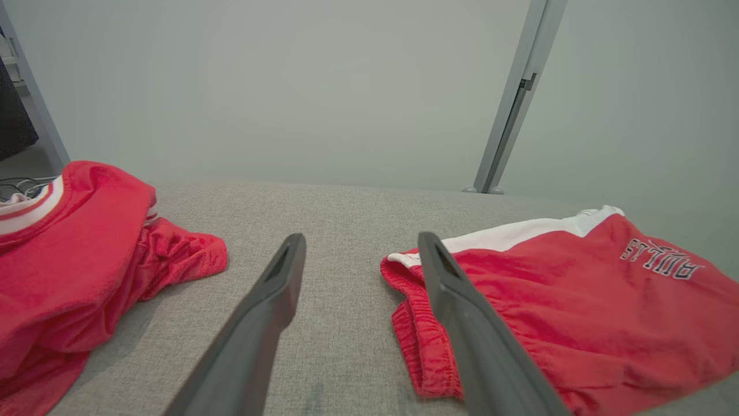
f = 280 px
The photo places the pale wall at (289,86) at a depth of 564 millimetres.
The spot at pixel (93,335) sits 151 millimetres from the camera.
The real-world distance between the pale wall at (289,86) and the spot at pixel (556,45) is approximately 531 millimetres.
